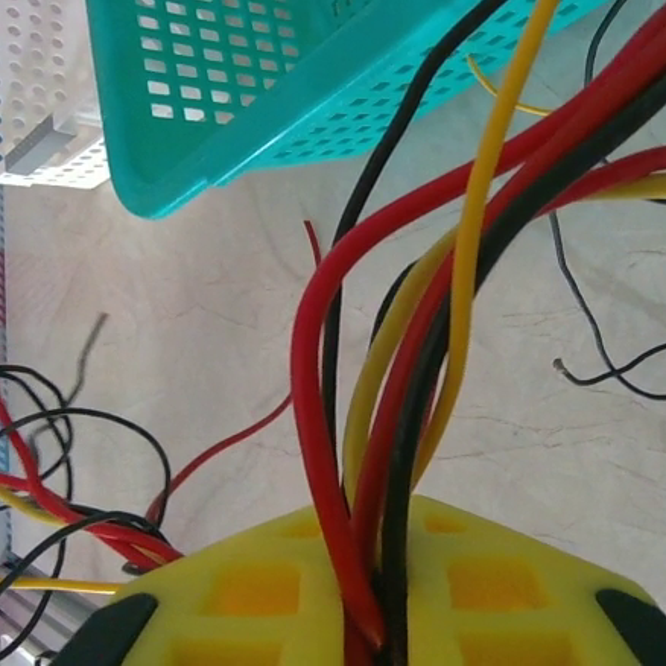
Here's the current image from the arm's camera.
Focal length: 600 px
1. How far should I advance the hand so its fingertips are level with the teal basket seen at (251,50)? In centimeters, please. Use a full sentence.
The forward offset of the teal basket seen at (251,50) from the gripper's fingertips along the approach axis is 23.2 centimeters.
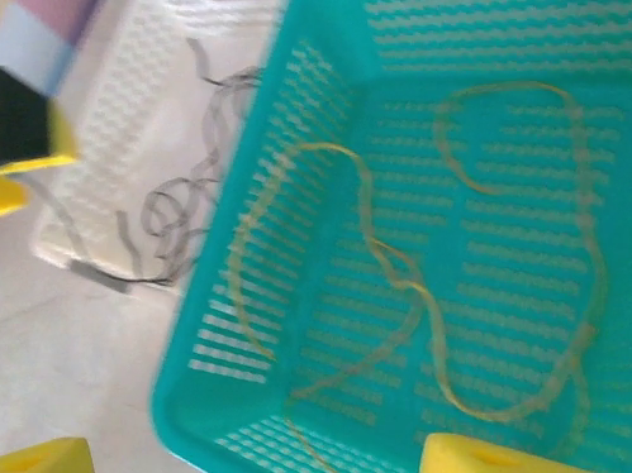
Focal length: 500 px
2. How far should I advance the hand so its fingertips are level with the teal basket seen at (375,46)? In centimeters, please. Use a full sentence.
The forward offset of the teal basket seen at (375,46) from the gripper's fingertips along the approach axis is 35.3 centimeters.
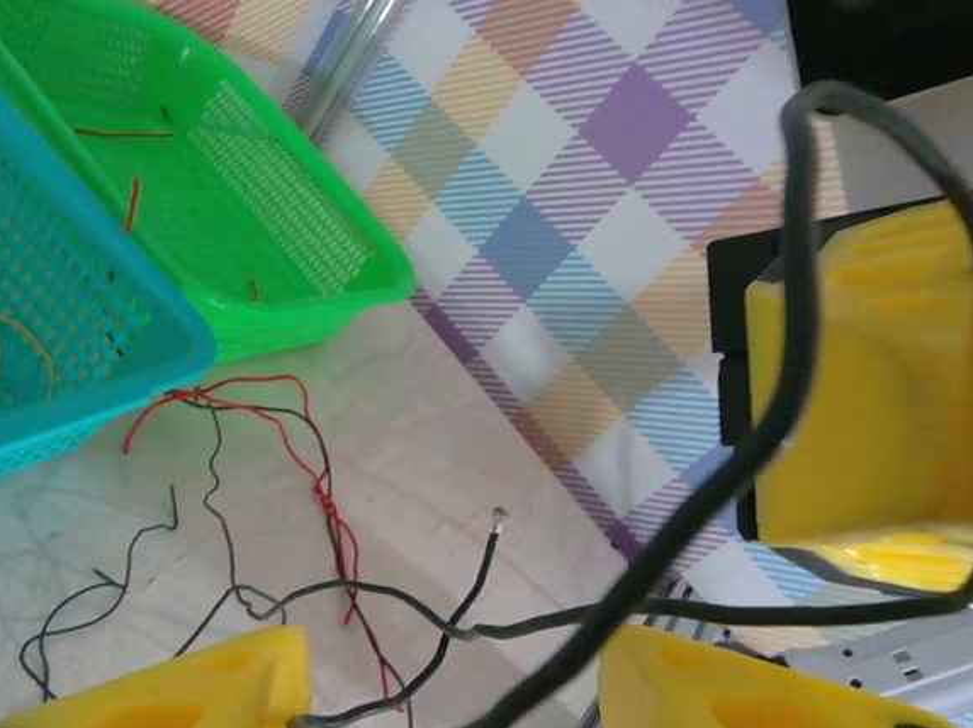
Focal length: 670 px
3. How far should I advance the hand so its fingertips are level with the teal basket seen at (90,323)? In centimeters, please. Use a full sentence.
The forward offset of the teal basket seen at (90,323) from the gripper's fingertips along the approach axis is 29.2 centimeters.
